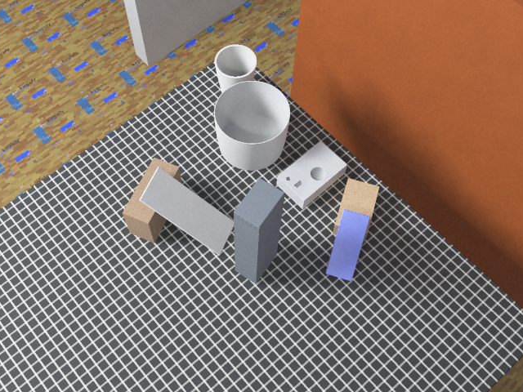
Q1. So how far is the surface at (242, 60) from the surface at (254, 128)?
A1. Approximately 14.1 centimetres

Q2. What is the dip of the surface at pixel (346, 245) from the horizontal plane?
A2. Approximately 28°

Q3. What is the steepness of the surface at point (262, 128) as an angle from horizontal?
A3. Approximately 0°

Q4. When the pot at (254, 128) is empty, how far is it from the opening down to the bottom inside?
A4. Approximately 10.5 centimetres

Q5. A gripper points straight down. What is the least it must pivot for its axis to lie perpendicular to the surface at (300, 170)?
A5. Approximately 0°

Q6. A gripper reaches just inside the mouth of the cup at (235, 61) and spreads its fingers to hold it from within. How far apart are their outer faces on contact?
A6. Approximately 7.5 centimetres

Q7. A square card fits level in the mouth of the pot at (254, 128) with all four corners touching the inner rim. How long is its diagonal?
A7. Approximately 14.0 centimetres

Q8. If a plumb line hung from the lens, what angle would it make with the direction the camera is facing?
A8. Approximately 27°

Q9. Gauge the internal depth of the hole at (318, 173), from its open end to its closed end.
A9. Approximately 1.4 centimetres

